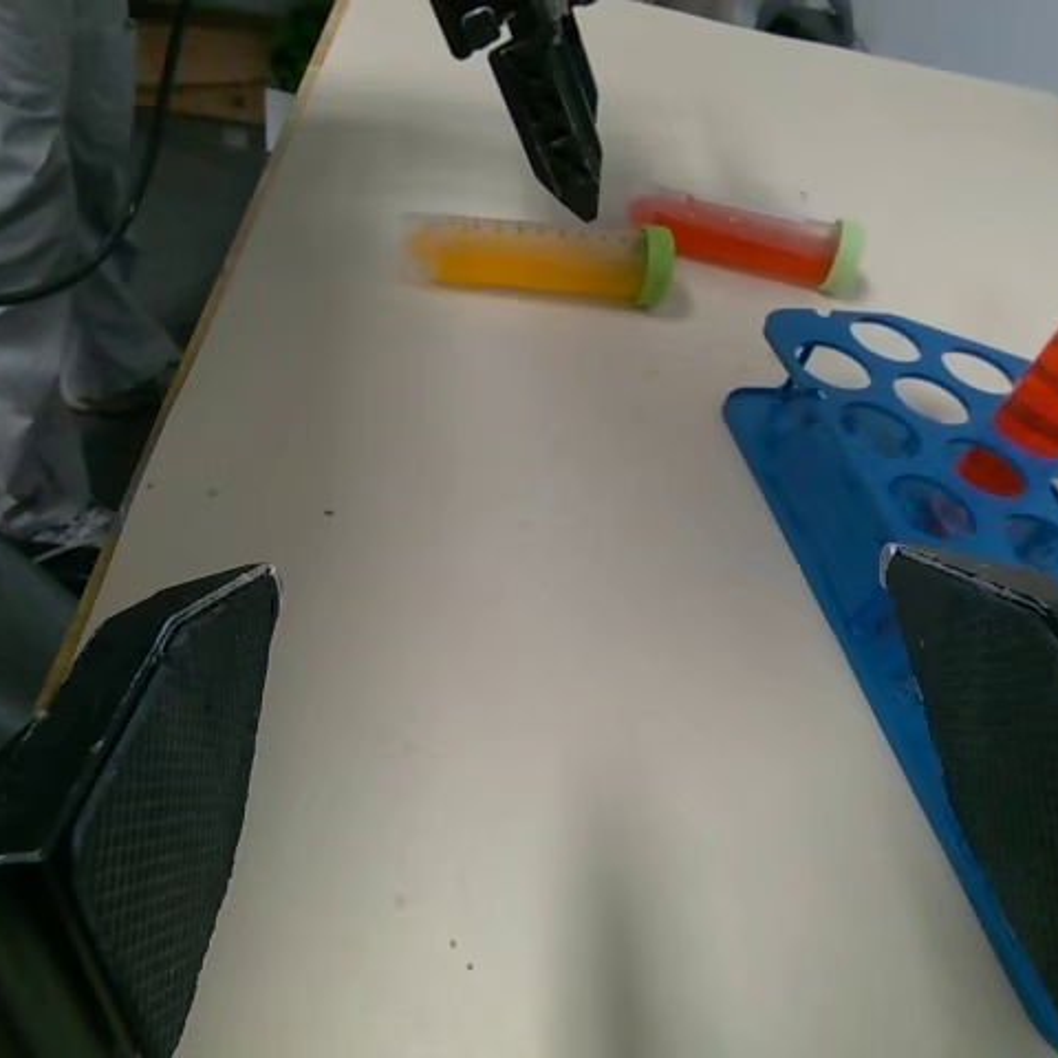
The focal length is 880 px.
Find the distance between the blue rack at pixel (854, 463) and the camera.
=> 10.5 in
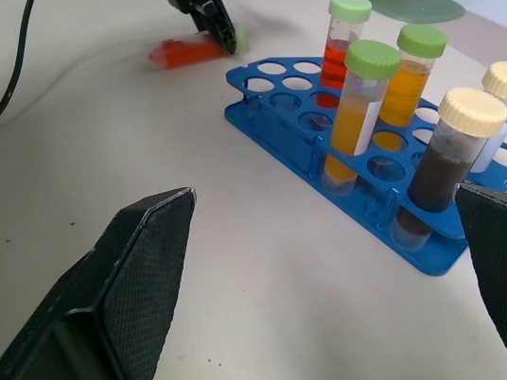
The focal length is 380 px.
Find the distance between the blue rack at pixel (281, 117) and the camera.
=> 11.7 in
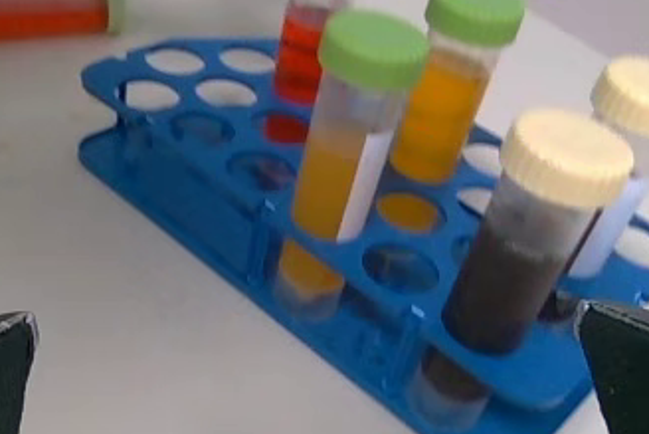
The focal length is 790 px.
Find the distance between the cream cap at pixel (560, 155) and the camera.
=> 8.4 in
